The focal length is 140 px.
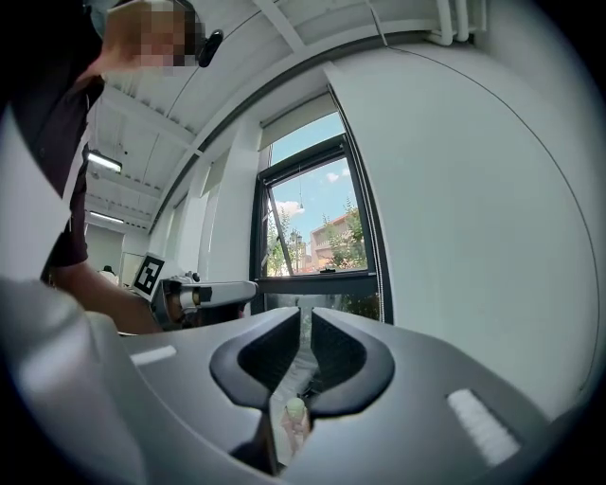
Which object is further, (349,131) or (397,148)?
(349,131)

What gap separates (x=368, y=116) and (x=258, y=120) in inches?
46.62

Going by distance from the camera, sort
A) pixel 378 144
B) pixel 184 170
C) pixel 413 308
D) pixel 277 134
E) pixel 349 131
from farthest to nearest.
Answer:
pixel 184 170 > pixel 277 134 > pixel 349 131 > pixel 378 144 > pixel 413 308

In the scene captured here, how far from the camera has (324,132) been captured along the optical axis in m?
0.83

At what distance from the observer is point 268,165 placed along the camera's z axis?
1.08 meters

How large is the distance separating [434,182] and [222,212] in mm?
924

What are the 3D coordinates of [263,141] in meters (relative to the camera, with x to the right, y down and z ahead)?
(-0.382, -0.844, 1.052)

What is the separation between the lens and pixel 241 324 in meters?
0.07

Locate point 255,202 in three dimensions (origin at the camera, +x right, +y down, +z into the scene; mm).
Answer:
(-370, -264, 943)

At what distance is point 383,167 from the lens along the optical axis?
346 millimetres

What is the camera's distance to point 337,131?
78.0 centimetres

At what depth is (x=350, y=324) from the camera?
0.08m

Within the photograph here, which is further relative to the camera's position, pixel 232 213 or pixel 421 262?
pixel 232 213

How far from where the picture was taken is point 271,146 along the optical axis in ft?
3.61

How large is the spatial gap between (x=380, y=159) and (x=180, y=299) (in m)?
0.53

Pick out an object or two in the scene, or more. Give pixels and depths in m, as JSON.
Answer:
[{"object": "roller blind", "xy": [296, 121], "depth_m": 0.908}]

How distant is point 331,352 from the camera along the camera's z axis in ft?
0.25

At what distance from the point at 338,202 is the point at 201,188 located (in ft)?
4.94
